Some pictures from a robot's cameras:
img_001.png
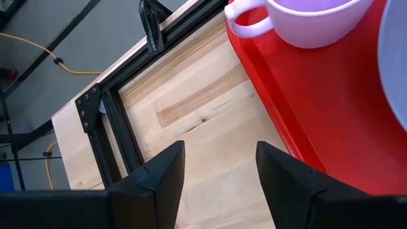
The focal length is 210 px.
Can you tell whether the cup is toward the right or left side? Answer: Right
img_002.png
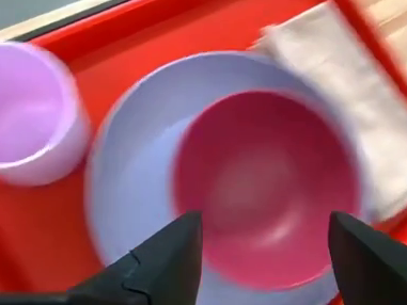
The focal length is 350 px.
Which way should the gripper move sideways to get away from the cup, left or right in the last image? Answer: Right
